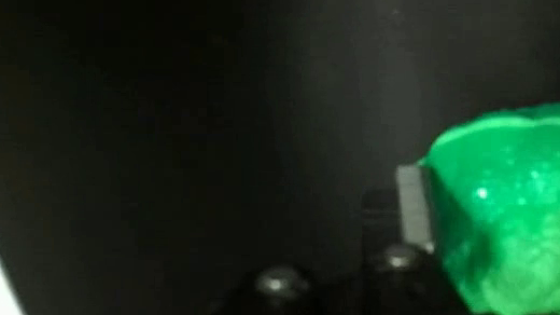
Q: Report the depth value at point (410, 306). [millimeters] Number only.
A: 113
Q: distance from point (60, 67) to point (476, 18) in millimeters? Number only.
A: 98
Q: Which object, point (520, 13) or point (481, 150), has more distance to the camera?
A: point (520, 13)
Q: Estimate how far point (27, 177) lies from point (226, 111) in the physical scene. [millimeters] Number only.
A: 52
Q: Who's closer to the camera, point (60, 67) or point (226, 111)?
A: point (60, 67)
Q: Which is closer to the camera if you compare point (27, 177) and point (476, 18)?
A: point (27, 177)
